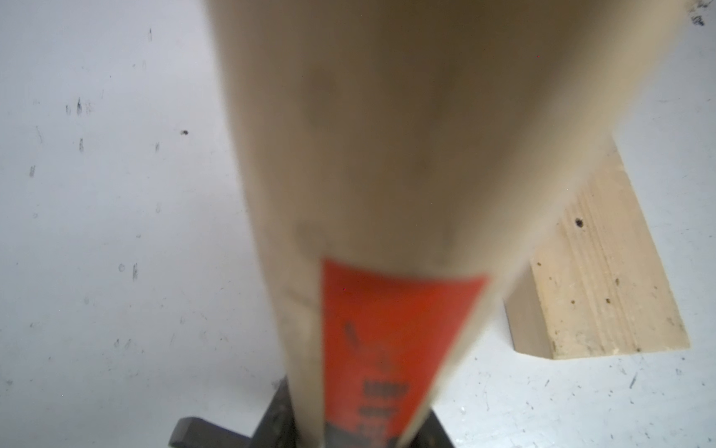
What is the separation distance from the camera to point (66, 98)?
23.5cm

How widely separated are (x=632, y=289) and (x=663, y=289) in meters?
0.02

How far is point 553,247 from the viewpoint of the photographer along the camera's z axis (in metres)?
0.17

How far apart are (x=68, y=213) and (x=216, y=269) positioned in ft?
0.42

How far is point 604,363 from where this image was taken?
0.639 ft

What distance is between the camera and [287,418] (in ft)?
0.24

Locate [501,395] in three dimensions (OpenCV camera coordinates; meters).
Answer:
(0.093, 0.104, 0.186)

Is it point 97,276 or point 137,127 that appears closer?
point 97,276

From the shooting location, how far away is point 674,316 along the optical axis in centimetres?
16.5

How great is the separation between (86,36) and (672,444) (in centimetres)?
54.5

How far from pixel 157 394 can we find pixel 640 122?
16.62 inches

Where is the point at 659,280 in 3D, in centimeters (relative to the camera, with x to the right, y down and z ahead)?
(17.5, 3.1, 17.0)

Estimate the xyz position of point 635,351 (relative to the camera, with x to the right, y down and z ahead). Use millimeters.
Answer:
(150, 65, 159)

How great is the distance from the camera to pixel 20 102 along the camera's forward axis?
0.23 meters

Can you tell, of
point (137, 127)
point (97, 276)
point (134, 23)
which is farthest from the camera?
point (134, 23)

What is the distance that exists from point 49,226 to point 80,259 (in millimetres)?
38

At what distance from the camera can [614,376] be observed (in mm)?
193

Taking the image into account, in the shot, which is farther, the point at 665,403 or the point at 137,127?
the point at 137,127

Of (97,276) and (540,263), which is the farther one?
(97,276)

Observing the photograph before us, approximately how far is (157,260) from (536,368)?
27.4cm

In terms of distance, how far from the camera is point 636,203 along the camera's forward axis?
185 mm

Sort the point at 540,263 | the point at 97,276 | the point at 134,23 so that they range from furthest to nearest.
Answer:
the point at 134,23 → the point at 97,276 → the point at 540,263

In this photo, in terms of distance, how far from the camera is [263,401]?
0.18 meters
